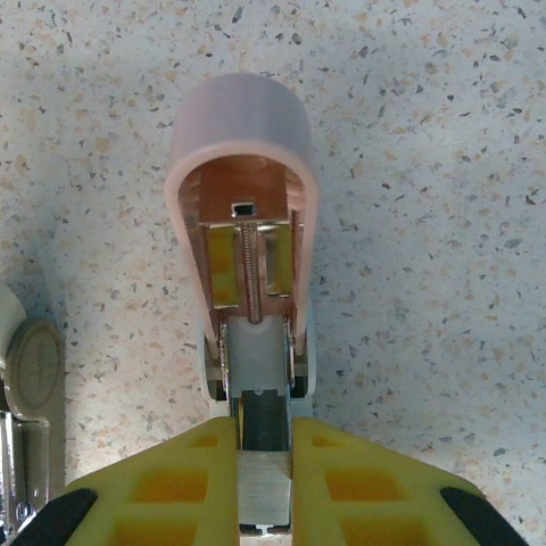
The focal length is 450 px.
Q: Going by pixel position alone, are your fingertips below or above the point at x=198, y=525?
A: Above
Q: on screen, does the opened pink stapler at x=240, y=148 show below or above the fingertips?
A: Above
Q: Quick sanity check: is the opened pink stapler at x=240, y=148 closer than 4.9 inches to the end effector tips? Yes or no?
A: Yes
